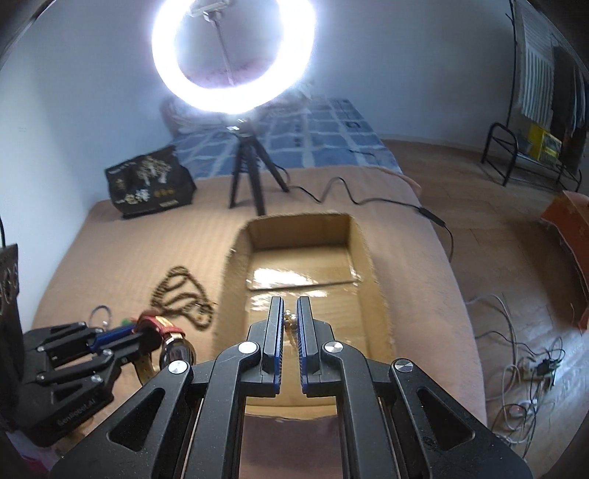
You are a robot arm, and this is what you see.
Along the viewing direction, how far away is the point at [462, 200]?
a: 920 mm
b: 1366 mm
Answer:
a: 920 mm
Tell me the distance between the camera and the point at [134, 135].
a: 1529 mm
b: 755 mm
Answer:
b: 755 mm
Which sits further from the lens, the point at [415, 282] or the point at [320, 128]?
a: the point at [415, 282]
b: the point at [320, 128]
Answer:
b: the point at [320, 128]
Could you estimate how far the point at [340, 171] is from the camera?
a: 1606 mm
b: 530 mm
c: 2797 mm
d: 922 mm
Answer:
b: 530 mm
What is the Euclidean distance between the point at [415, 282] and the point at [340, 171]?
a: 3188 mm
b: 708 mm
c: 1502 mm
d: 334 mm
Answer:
d: 334 mm
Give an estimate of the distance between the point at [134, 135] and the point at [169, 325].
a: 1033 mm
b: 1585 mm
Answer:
a: 1033 mm
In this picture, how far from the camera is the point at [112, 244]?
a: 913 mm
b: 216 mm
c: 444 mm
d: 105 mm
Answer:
c: 444 mm
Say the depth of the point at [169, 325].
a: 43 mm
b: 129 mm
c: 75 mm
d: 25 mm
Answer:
b: 129 mm
